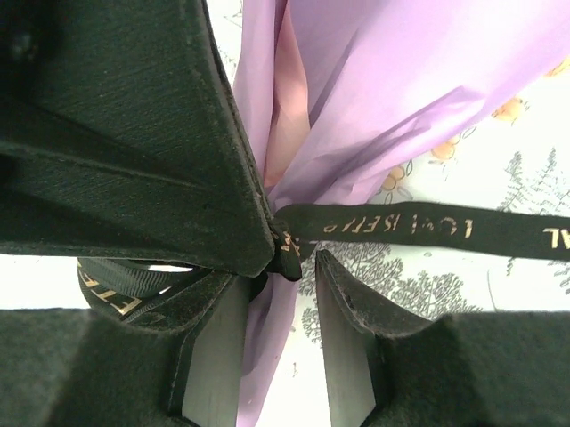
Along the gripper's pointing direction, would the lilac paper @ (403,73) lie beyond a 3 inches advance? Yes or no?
No
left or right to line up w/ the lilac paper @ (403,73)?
Going by the photo, right.
